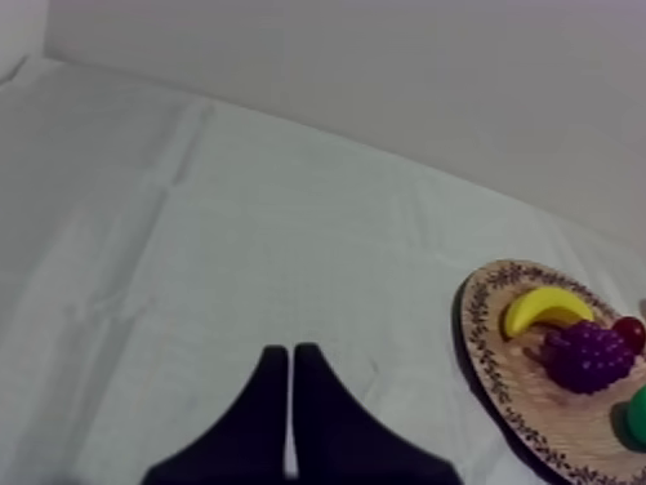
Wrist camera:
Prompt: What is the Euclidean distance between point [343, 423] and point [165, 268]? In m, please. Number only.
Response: 0.336

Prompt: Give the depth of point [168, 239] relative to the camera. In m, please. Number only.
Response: 0.416

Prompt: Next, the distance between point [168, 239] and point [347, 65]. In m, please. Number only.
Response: 0.358

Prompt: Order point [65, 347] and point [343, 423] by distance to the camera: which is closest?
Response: point [343, 423]

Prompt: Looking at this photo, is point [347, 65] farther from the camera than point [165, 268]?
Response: yes

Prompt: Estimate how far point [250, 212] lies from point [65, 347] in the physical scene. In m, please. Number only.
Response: 0.231

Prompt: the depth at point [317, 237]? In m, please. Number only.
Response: 0.482

